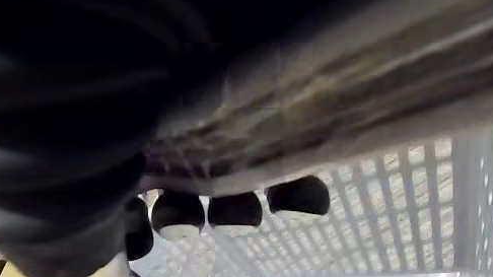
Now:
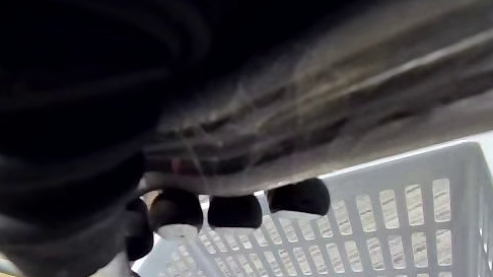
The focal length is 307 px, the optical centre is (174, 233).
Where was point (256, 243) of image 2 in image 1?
hidden
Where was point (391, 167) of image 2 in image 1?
hidden
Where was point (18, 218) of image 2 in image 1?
on the gripper
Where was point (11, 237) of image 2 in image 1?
on the gripper
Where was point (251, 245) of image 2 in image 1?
hidden
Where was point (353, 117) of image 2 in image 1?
on the gripper
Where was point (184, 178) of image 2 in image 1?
on the gripper
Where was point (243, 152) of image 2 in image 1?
on the gripper
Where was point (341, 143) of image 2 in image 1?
on the gripper
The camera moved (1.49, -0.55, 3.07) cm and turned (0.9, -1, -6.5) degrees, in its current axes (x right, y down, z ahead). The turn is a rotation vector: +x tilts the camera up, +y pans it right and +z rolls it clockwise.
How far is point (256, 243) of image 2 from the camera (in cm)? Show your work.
Match in image 1: hidden, so can't triangulate
Depth by eye: about 30.6 cm
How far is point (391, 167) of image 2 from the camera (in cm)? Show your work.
Match in image 1: hidden, so can't triangulate
Depth by eye: about 20.3 cm
